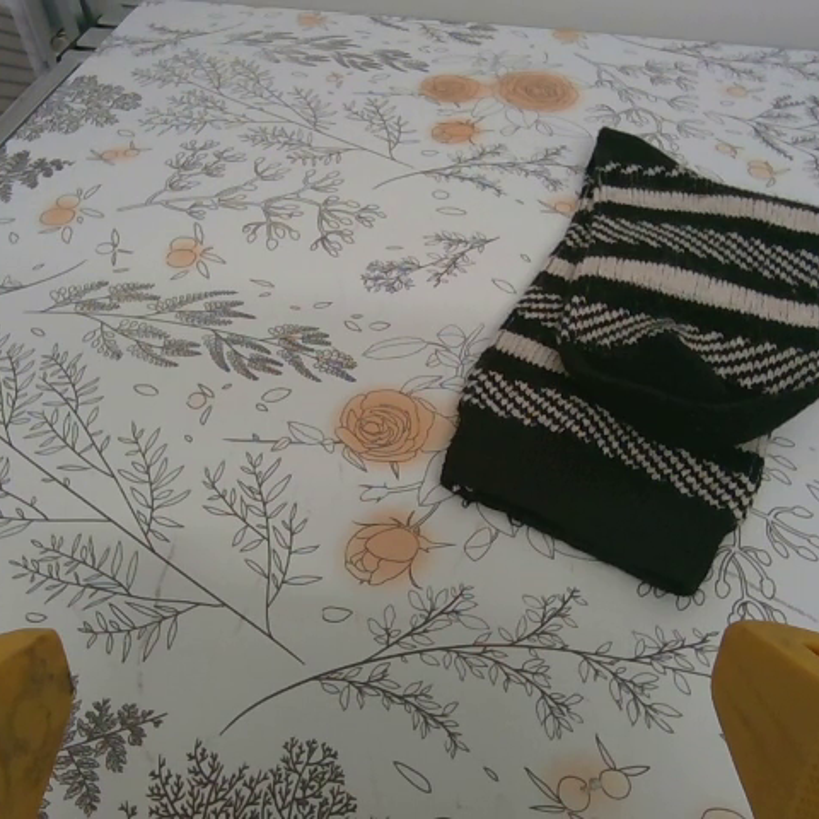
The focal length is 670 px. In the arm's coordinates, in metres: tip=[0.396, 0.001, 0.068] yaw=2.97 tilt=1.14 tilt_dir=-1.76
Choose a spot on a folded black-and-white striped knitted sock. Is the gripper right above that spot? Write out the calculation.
Folded black-and-white striped knitted sock: at (657, 376)
Spot straight below the gripper: (384, 763)
Offset right in the image ≈ 0.079 m
Offset up in the image ≈ 0.096 m
Image right, in the arm's axes = (cos(yaw), sin(yaw)) = (cos(2.97), sin(2.97)) = (-0.985, 0.171)
Image up, in the arm's axes = (-sin(yaw), cos(yaw)) = (-0.171, -0.985)
Move = offset right × image right + offset up × image up = 0.079 × (-0.985, 0.171) + 0.096 × (-0.171, -0.985) = (-0.094, -0.081) m
New position = tip + move = (0.396, 0.001) + (-0.094, -0.081) = (0.302, -0.080) m
Length of the move = √((-0.094)² + (-0.081)²) = 0.124 m
Lined up (within 0.02 m)? 0.124 ≥ 0.02, so no
